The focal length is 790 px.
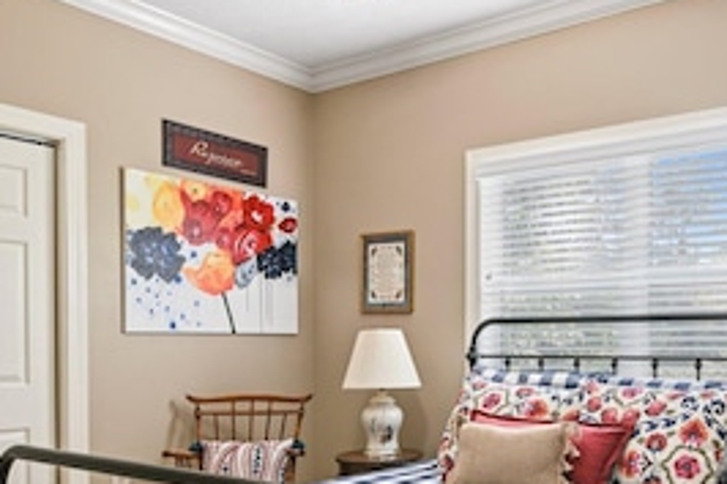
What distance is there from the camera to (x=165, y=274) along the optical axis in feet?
13.2

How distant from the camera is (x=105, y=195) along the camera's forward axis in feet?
12.9

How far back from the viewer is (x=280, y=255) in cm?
450

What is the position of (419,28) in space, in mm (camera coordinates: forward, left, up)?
(4061, -313, 1027)

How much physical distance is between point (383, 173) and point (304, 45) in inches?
29.6

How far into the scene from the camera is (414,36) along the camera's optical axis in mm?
4173

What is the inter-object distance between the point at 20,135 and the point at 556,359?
2.44 meters

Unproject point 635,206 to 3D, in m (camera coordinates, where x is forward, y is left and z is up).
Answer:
(3.30, -1.18, 0.16)

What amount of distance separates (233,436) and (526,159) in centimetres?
199

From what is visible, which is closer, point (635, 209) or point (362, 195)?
point (635, 209)

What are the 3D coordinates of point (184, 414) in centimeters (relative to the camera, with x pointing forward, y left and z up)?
(403, 83, -85)

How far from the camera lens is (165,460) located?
3.93m

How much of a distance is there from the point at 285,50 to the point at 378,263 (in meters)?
1.22

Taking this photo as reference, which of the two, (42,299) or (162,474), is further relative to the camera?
(42,299)

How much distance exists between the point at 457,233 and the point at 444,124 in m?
0.56

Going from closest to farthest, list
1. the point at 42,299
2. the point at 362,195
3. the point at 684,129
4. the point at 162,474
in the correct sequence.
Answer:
the point at 162,474
the point at 684,129
the point at 42,299
the point at 362,195

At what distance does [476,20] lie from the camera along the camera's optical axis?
390 centimetres

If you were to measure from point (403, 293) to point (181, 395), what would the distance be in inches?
46.2

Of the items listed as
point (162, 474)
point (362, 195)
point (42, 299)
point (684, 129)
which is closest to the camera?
point (162, 474)

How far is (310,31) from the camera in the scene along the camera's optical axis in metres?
4.21

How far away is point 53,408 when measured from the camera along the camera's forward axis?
3688 mm

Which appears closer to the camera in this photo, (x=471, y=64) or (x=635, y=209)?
(x=635, y=209)

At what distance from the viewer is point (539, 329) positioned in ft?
11.8
